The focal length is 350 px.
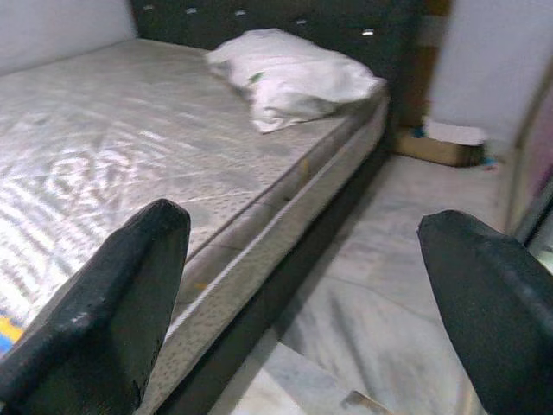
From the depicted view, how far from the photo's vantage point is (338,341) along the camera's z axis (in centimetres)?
88.9

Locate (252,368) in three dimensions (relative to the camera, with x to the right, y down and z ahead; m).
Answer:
(-0.055, 0.387, 0.838)

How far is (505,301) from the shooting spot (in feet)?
0.22

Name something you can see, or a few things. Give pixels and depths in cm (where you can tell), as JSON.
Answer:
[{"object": "narrow pale floor strip", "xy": [390, 285], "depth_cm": 100.4}, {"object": "flat cardboard box", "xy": [445, 147]}]

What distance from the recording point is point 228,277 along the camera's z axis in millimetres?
650

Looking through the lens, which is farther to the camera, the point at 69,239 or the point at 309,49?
the point at 309,49

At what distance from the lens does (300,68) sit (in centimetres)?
95.1

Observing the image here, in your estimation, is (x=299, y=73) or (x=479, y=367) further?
(x=299, y=73)

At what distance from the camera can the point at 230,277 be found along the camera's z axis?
0.66m

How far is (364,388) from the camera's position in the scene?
0.80m

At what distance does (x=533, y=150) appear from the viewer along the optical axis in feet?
3.49

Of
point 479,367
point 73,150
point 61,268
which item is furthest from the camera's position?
point 73,150

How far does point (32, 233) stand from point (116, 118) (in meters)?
0.48

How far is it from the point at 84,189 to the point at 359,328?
732 mm

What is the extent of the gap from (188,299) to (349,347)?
47.9 centimetres

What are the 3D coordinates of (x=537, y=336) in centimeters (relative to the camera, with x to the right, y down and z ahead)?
(4.5, 2.3, 6.1)

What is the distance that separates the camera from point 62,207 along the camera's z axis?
69.8 centimetres

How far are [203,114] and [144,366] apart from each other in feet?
3.33
